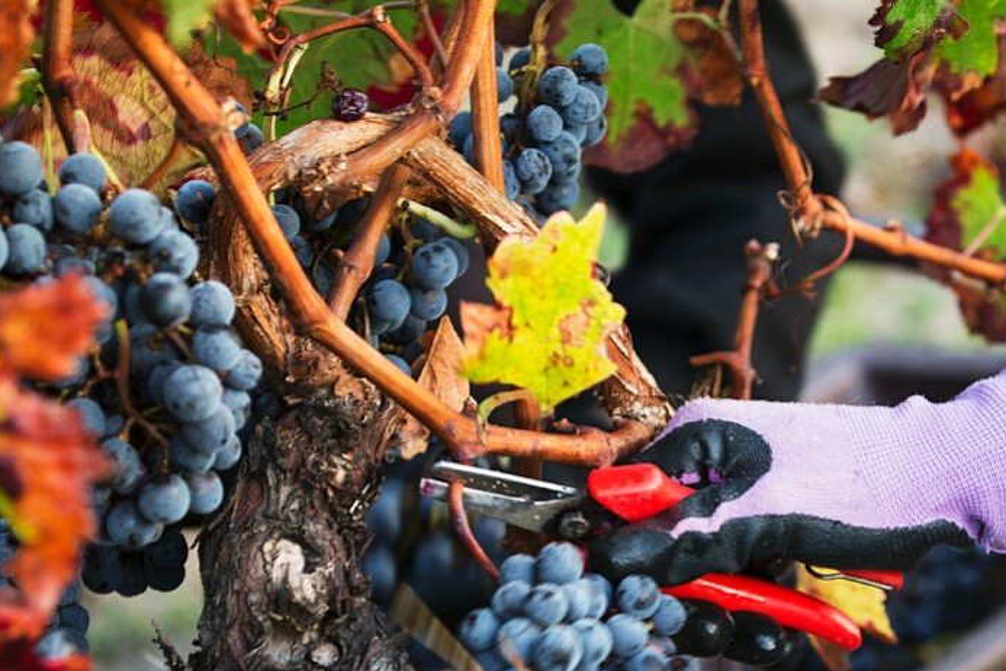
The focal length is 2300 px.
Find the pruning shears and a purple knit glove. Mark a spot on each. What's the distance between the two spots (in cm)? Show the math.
Pruning shears: at (635, 506), depth ≈ 90.9 cm
Purple knit glove: at (864, 480), depth ≈ 96.8 cm
Gap across the image ≈ 9.9 cm
Depth gap = 96.8 − 90.9 = 5.9 cm
Total distance = √(gap across the image² + depth gap²) = √(9.9² + 5.9²) = 11.5 cm
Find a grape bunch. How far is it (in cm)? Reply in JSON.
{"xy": [140, 356], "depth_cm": 82.4}
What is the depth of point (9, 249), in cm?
78.8
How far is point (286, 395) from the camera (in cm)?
88.1
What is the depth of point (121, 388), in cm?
81.7
